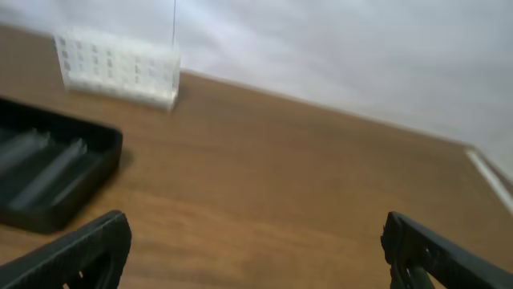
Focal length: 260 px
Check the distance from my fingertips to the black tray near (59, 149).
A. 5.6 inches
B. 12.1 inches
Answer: B. 12.1 inches
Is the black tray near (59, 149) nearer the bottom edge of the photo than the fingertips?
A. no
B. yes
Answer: A. no
